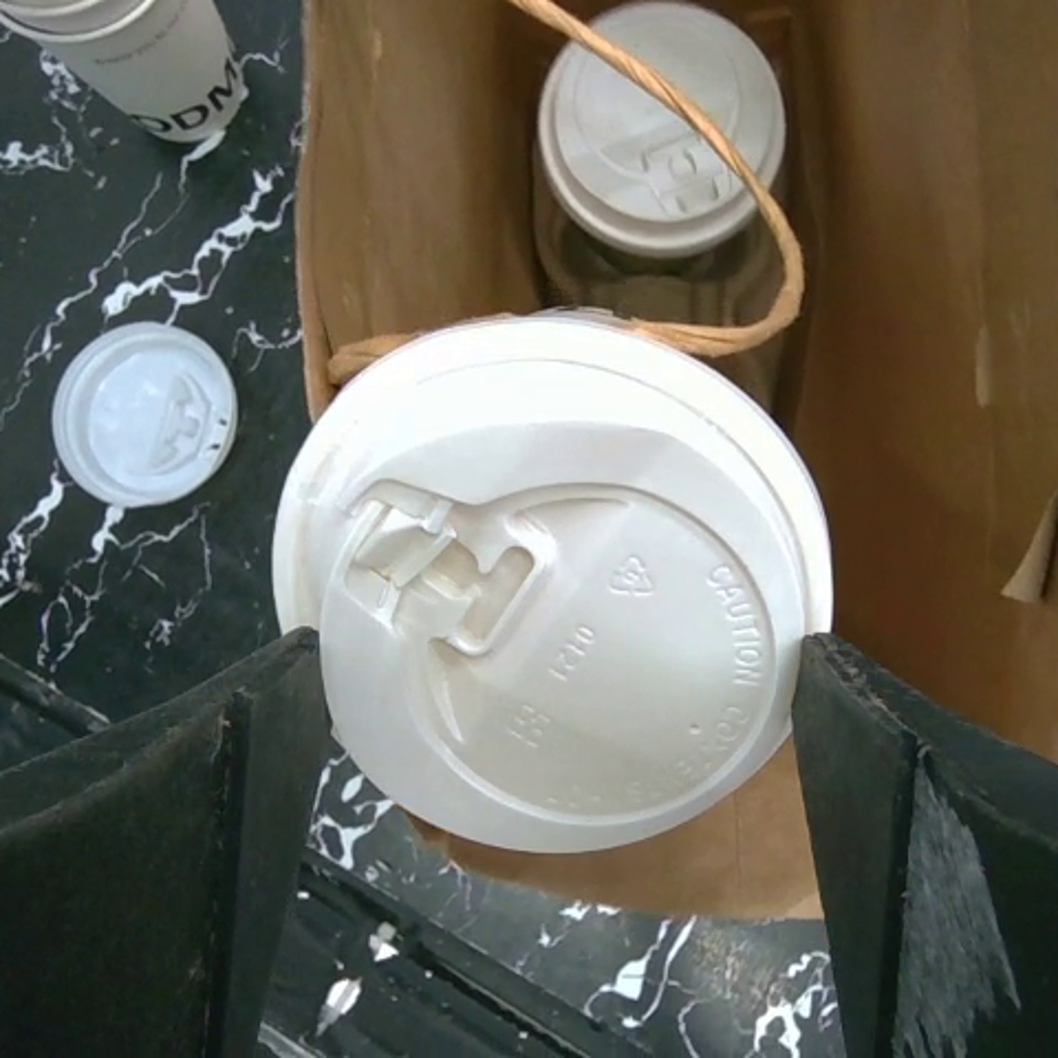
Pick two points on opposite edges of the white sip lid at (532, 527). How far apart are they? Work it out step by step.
Real span: about 8.5 cm
Endpoints: (434, 333), (682, 820)
Span in pixels = sqrt((682 - 434)^2 + (820 - 333)^2) = 547 px
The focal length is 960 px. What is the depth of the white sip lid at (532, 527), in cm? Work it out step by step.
Distance from the camera = focal length * real span / span in pixels = 960 * 8.5 / 547 = 14.9 cm
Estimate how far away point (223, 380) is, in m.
0.472
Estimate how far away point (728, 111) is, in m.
0.336
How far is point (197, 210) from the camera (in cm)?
49.7
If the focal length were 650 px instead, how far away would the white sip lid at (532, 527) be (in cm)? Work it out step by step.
Distance from the camera = focal length * real span / span in pixels = 650 * 8.5 / 547 = 10.1 cm
